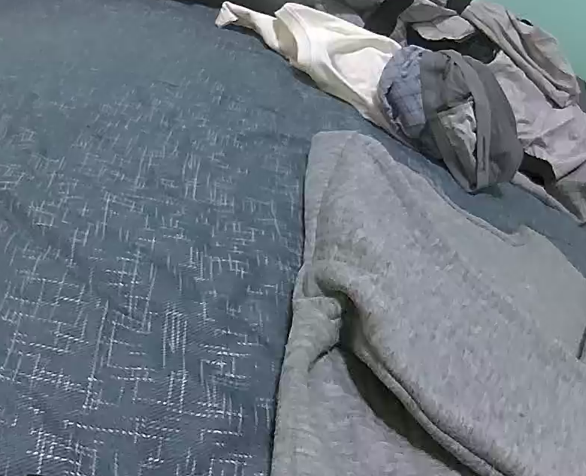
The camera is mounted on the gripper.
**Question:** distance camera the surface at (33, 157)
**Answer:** I'd estimate 24.9 cm.

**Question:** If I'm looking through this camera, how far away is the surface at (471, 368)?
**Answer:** I'd estimate 25.5 cm.

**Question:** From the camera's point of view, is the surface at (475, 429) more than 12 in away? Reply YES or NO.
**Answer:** NO

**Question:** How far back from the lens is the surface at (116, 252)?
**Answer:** That's 21.5 cm.

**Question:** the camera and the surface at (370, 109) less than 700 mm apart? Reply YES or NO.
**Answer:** YES

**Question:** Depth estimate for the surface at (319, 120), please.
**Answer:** About 47.7 cm.

